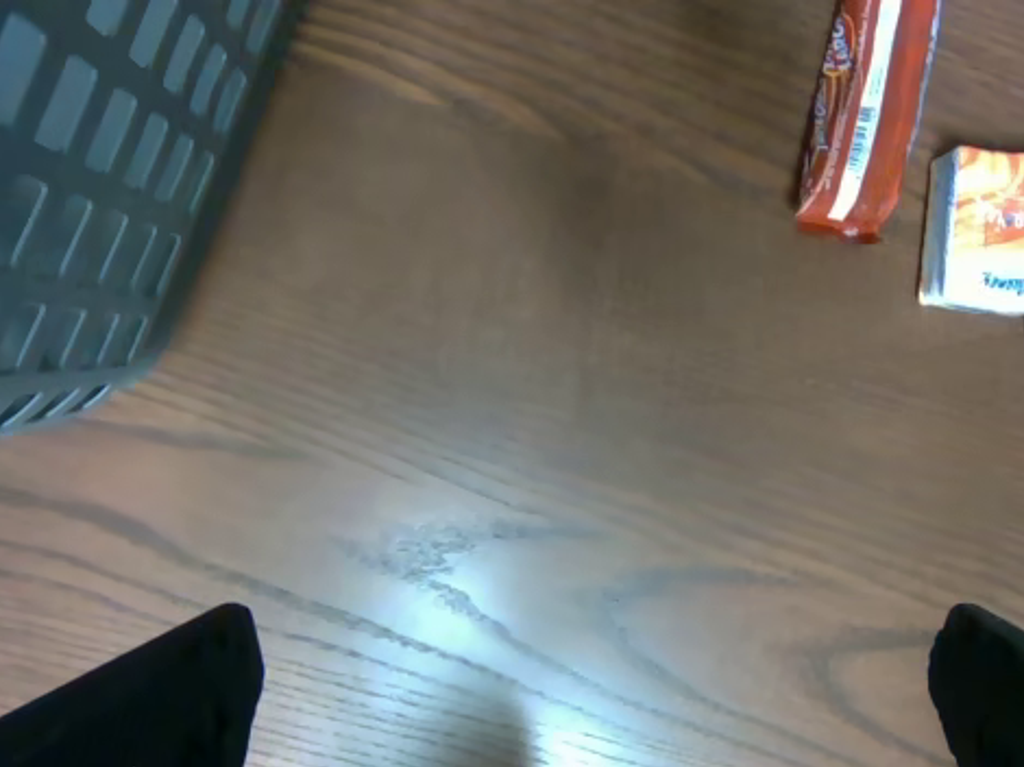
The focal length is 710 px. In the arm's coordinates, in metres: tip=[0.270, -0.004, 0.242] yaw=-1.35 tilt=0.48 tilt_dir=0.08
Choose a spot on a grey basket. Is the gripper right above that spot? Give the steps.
Grey basket: at (77, 105)
Where the gripper would land: (554, 471)
Offset right in the picture ≈ -0.142 m
Offset up in the picture ≈ 0.117 m
Picture right, in the arm's axes = (cos(yaw), sin(yaw)) = (cos(-1.35), sin(-1.35)) = (0.219, -0.976)
Picture up, in the arm's axes = (-sin(yaw), cos(yaw)) = (0.976, 0.219)
Move = offset right * picture right + offset up * picture up = -0.142 * (0.219, -0.976) + 0.117 * (0.976, 0.219) = (0.083, 0.164) m
New position = tip + move = (0.270, -0.004) + (0.083, 0.164) = (0.353, 0.160) m
Distance to move = sqrt(0.083^2 + 0.164^2) = 0.184 m
Lined up (within 0.02 m)? 0.184 >= 0.02, so no
